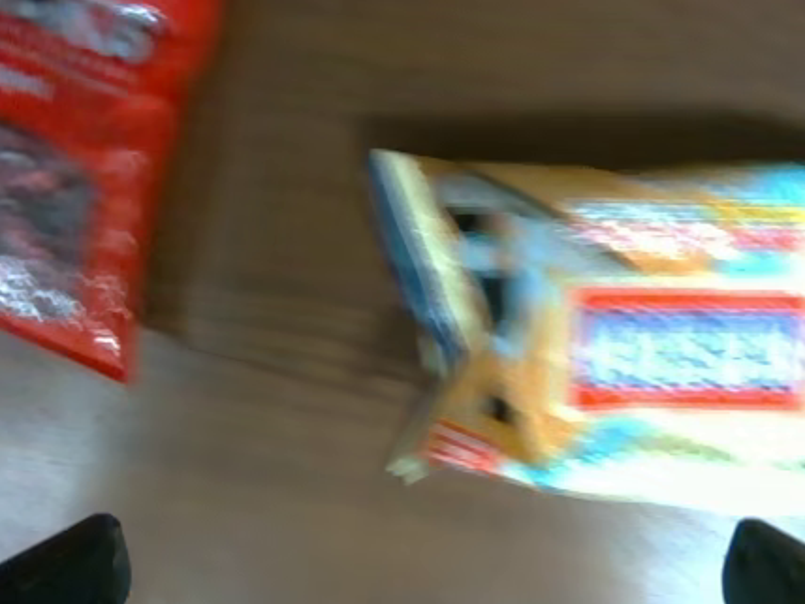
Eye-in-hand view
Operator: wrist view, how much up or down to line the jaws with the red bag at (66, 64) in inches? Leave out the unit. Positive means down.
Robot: -2.6
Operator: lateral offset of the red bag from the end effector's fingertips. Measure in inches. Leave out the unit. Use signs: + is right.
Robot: -5.0
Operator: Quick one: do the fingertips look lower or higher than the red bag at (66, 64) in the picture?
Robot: lower
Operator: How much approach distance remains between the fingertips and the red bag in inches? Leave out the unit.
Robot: 6.3
